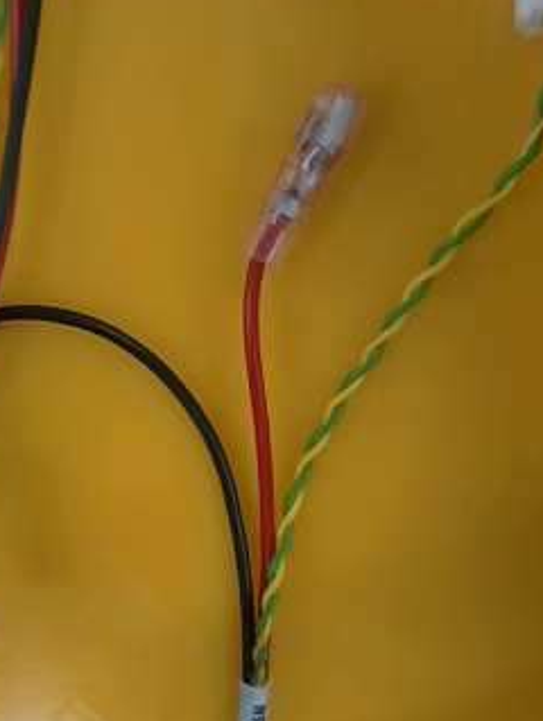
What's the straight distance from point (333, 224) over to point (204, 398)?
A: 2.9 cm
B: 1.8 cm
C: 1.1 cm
A
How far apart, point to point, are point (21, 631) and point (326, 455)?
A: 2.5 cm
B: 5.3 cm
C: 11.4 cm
B
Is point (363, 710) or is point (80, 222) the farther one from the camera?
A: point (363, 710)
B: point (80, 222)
A
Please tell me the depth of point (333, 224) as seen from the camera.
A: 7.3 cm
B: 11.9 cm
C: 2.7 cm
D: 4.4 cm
B
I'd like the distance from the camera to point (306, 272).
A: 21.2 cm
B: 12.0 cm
B
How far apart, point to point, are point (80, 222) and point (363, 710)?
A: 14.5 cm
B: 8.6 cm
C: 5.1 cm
B
